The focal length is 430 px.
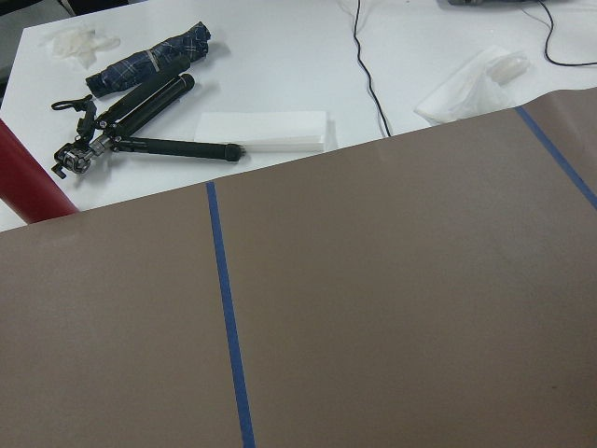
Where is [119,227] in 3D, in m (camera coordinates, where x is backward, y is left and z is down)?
(-0.504, 0.208, 0.001)

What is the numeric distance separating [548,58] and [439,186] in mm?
453

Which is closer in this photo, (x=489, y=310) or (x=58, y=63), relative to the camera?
(x=489, y=310)

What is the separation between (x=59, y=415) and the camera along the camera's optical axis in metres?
0.391

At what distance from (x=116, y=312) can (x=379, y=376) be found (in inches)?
10.56

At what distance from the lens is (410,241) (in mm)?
457

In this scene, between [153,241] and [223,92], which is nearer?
[153,241]

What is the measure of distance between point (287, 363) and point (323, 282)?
0.088 metres

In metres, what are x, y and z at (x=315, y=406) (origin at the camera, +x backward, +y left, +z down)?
(-0.374, -0.014, 0.155)

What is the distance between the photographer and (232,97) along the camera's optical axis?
77.7 cm

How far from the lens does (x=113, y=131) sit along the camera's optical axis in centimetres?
68.2

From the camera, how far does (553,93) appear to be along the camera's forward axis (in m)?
0.546

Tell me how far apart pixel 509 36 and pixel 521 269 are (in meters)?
0.565

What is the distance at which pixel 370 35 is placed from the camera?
0.846 meters

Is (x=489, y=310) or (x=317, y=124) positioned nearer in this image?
(x=489, y=310)

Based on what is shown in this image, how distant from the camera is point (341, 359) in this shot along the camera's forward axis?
1.294 ft

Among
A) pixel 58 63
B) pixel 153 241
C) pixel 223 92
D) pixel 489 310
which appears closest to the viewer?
pixel 489 310

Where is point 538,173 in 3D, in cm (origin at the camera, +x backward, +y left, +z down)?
(-48.9, -27.1, -6.0)

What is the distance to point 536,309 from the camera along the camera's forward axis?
403 millimetres

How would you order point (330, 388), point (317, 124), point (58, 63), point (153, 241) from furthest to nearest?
point (58, 63) > point (317, 124) > point (153, 241) > point (330, 388)

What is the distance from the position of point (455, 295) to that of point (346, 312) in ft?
0.349

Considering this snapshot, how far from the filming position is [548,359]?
377mm

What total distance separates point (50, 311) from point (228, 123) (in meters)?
0.395
